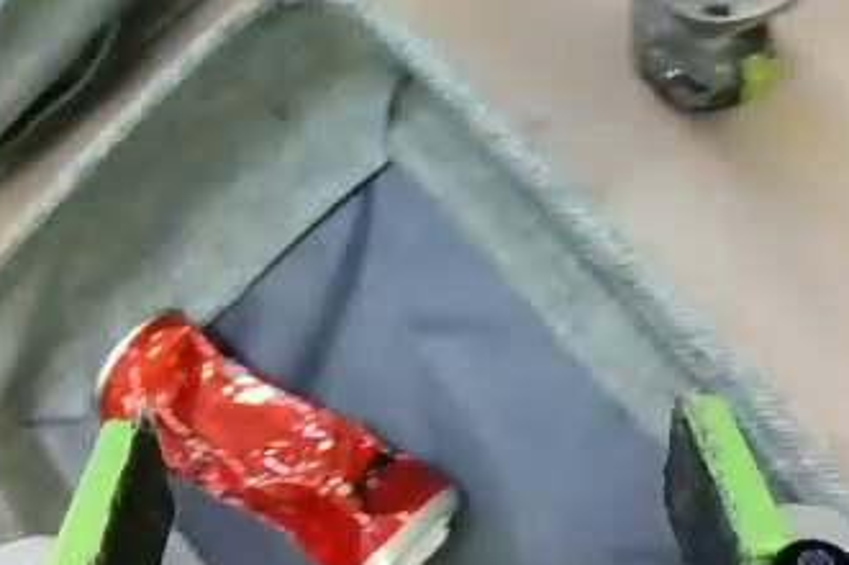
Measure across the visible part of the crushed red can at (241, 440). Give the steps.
Physical size: about 12.9 cm
Edges: (107, 359), (432, 556)
Apparent size = sqrt((432 - 107)^2 + (556 - 359)^2) = 380 px
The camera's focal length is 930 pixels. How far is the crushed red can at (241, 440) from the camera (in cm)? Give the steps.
Depth = focal length * physical size / apparent size = 930 * 12.9 / 380 = 31.6 cm
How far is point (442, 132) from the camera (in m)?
0.347
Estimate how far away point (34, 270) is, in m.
0.323
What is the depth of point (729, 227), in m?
0.325
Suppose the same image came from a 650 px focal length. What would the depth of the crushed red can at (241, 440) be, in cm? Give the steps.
Depth = focal length * physical size / apparent size = 650 * 12.9 / 380 = 22.1 cm
